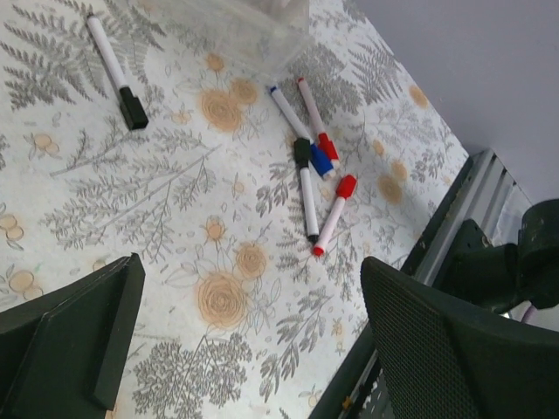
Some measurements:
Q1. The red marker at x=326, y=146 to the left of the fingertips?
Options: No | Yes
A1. No

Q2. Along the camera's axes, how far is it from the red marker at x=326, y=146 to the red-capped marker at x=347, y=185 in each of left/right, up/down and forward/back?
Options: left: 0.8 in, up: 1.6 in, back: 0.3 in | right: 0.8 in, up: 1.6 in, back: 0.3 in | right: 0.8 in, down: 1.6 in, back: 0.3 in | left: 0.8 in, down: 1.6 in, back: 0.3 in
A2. right: 0.8 in, down: 1.6 in, back: 0.3 in

